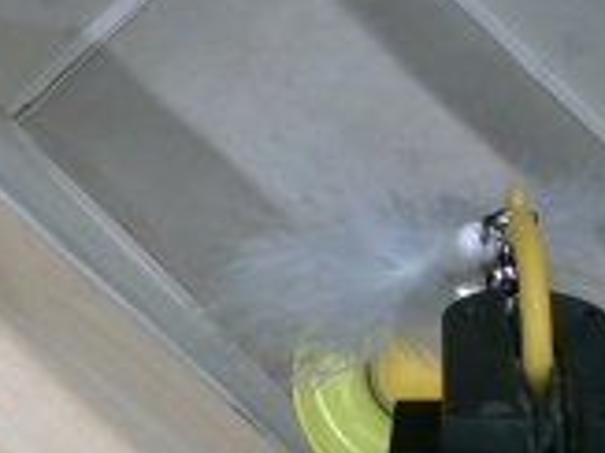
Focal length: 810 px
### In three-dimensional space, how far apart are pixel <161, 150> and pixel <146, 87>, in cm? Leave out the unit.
4.2

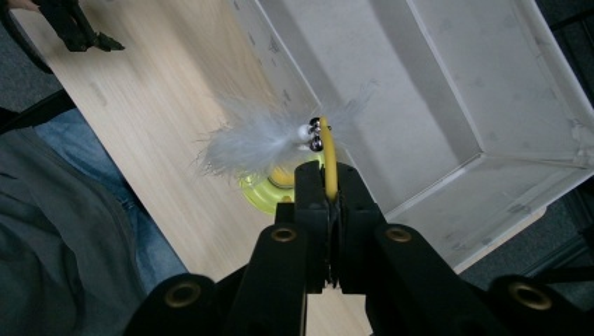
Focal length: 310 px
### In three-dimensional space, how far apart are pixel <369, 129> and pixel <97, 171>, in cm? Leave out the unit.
45.5

